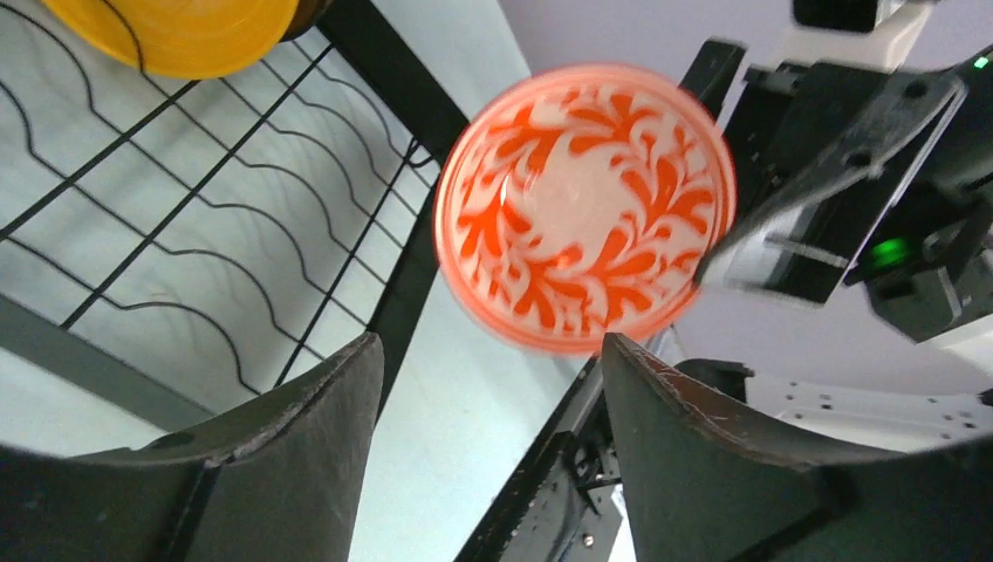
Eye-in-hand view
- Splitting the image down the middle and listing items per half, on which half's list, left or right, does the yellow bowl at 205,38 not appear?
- right
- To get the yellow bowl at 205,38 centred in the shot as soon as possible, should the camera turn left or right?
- left
